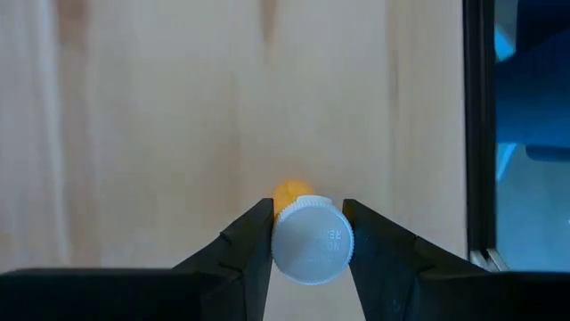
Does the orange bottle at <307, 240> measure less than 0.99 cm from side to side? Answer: No
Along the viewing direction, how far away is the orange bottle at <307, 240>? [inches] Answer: 3 in
